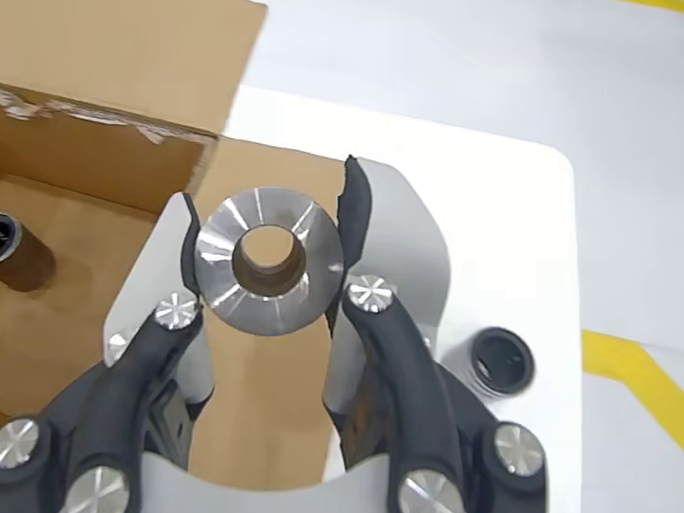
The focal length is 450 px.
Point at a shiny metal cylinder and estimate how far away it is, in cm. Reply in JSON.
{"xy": [313, 263], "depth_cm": 10.4}
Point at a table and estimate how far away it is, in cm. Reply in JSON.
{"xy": [492, 209], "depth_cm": 45.7}
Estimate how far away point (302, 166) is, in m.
0.296
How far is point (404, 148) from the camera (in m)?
0.502
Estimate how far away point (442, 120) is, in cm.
133.0
